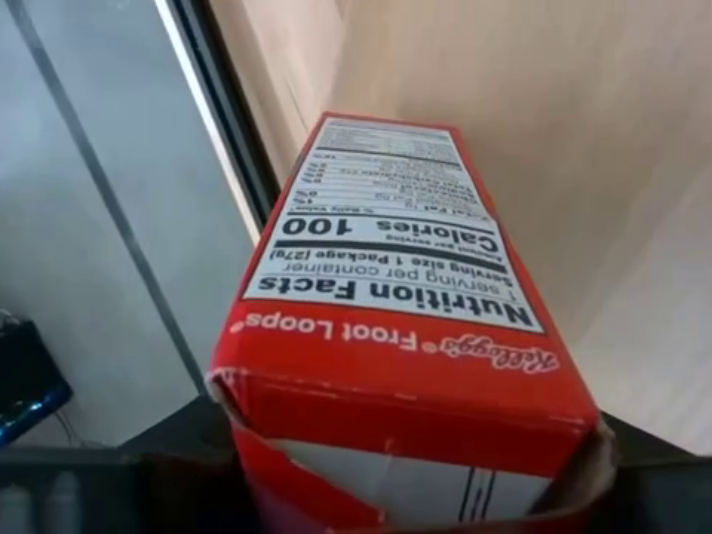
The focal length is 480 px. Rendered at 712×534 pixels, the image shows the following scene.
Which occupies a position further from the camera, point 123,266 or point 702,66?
point 123,266

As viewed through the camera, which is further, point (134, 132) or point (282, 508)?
point (134, 132)

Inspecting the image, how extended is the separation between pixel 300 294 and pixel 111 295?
208.1 cm

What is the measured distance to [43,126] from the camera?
164.2cm

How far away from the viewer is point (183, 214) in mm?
1564

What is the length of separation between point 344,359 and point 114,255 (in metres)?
1.96

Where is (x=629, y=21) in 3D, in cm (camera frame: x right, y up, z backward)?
(6.8, 6.1, -12.2)

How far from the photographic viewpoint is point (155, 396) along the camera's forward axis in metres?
2.08

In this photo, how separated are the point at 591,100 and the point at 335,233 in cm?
9.1

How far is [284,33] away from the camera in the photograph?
30.8cm

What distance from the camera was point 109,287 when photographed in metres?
1.88

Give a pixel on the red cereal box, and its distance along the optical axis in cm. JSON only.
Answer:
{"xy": [398, 310], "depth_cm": 6.8}

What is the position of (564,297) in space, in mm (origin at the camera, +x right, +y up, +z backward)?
(67, -10, -157)

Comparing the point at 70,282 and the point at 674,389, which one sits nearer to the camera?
the point at 674,389

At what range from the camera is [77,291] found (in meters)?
1.98

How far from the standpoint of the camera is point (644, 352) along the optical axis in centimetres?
15.4

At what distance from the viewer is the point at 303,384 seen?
56 millimetres

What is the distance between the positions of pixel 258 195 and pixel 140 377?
1989mm
